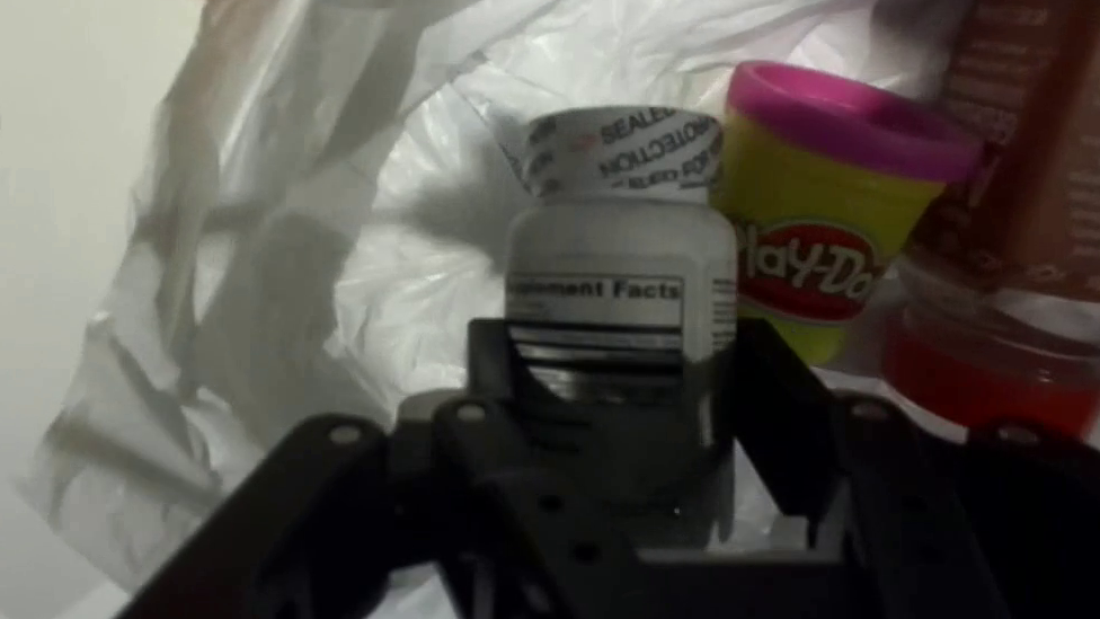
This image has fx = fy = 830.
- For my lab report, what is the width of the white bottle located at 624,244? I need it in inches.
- Looks like 1.7 inches.
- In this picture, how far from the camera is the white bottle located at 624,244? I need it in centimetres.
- I'd estimate 15.2 centimetres.
